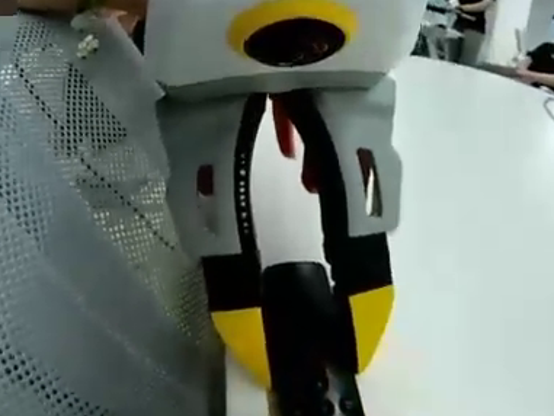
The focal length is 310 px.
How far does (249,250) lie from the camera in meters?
0.125

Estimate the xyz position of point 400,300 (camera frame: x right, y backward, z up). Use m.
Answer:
(0.074, -0.168, -0.054)

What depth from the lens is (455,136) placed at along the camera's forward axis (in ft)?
1.080

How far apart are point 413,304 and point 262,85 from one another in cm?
14.7

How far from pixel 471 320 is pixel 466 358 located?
27 millimetres

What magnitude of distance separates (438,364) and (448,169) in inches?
8.07

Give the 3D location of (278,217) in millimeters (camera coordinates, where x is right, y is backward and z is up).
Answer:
(1, -229, -7)

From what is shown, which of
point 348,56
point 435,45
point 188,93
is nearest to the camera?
point 348,56

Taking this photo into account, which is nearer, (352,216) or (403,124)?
(352,216)

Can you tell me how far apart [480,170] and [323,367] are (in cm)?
26.6

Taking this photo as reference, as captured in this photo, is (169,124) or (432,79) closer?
(169,124)

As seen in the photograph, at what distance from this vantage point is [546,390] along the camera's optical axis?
106 millimetres

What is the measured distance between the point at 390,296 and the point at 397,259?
0.238 ft

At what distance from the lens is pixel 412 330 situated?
152 millimetres

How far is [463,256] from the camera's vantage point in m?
0.189

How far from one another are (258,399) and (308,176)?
0.373 ft

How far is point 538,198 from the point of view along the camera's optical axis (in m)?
0.240

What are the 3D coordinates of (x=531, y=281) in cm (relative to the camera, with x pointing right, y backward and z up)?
(18.9, -16.7, -4.5)

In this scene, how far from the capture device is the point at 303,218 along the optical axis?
0.226 meters

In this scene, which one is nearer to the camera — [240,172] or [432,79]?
[240,172]

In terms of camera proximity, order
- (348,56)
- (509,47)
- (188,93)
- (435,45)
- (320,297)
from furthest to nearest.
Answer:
(509,47)
(435,45)
(320,297)
(188,93)
(348,56)

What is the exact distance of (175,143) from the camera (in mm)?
115

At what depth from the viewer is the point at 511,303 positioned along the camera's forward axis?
0.512 ft
